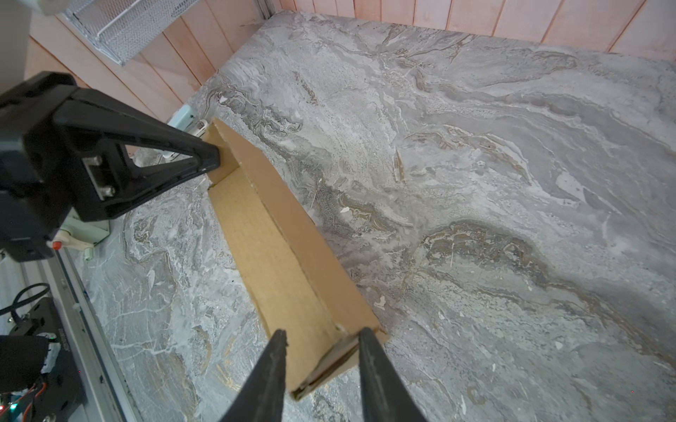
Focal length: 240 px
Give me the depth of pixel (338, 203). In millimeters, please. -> Approximately 334 mm.
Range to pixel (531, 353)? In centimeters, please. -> 21.3 cm.
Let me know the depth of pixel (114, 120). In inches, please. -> Roughly 5.3 in from the viewpoint.
